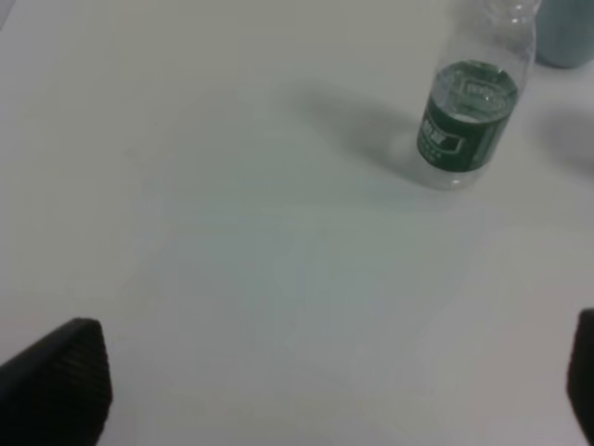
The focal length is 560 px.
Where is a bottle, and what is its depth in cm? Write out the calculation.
Location: (485, 65)
Endpoints: (436, 74), (515, 105)
Apparent size = √((515 - 436)² + (105 - 74)²) = 85 px
True size ≈ 5.1 cm
Distance = focal length · true size / apparent size = 560 · 5.1 / 85 = 33.6 cm
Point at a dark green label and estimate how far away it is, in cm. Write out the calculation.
Location: (473, 99)
Endpoints: (428, 104), (504, 129)
Apparent size = √((504 - 428)² + (129 - 104)²) = 80 px
True size ≈ 5.1 cm
Distance = focal length · true size / apparent size = 560 · 5.1 / 80 = 35.7 cm
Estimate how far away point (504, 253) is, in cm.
39.2
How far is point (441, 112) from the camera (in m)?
0.361
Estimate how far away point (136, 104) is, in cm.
46.7
